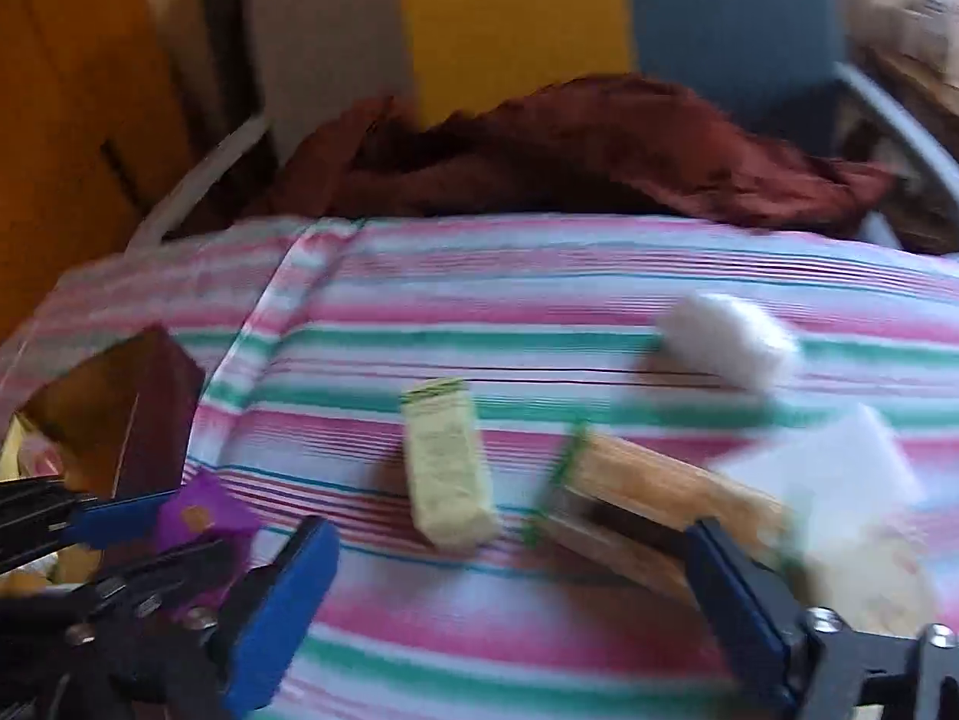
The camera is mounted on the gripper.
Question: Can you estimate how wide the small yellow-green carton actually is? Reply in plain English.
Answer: roughly 3.4 cm

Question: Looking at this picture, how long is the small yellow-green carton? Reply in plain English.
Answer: close to 7.8 cm

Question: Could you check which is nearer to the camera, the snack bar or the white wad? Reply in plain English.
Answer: It looks like the snack bar is nearer.

